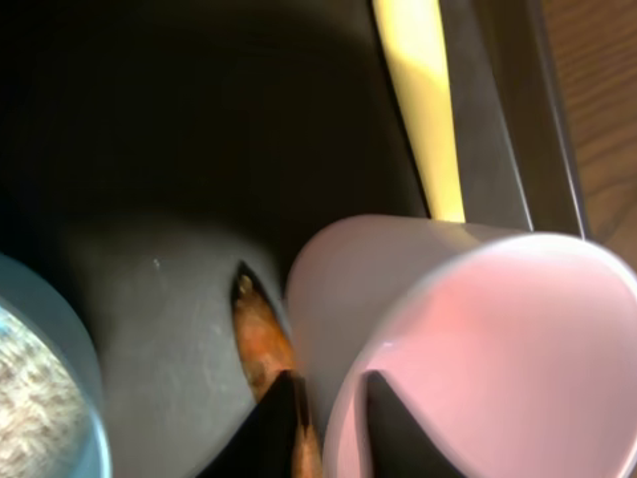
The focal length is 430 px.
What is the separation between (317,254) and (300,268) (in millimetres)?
11

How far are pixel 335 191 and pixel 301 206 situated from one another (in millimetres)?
13

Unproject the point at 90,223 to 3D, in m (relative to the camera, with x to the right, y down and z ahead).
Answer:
(-0.070, -0.005, 0.133)

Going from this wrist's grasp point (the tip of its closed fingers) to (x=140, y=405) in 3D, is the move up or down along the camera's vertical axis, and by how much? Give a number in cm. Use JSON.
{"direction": "down", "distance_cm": 2.4}

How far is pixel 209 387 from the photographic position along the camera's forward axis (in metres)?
0.154

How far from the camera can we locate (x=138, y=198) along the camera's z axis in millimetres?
135

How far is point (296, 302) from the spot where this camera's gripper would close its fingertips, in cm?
4.4

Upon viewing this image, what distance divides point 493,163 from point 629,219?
0.269 ft

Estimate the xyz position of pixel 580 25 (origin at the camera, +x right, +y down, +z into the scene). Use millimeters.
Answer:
(101, -82, 163)

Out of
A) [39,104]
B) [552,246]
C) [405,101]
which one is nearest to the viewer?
[552,246]

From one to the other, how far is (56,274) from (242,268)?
5.7cm

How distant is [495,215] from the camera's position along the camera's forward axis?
0.168 metres

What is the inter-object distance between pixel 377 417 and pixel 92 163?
110 mm

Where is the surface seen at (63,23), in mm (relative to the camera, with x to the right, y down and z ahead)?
(-71, -60, 121)

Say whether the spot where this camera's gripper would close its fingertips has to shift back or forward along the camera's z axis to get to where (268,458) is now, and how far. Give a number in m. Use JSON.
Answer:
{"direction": "back", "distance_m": 0.026}

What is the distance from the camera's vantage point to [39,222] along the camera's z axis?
13.0 centimetres

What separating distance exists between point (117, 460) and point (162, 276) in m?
0.069

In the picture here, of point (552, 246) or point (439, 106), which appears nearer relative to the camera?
point (552, 246)

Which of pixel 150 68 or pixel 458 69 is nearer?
pixel 150 68

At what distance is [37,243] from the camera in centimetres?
13.1

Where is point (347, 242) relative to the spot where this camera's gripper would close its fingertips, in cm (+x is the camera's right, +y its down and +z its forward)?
(0.8, -3.3, 3.0)

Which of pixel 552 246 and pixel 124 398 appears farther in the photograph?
pixel 124 398

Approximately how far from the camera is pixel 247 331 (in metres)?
0.149

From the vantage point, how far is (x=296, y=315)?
0.134 metres

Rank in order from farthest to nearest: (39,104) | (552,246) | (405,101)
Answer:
(405,101) → (39,104) → (552,246)

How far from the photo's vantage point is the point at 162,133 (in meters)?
0.133

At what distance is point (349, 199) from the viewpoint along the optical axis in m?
0.152
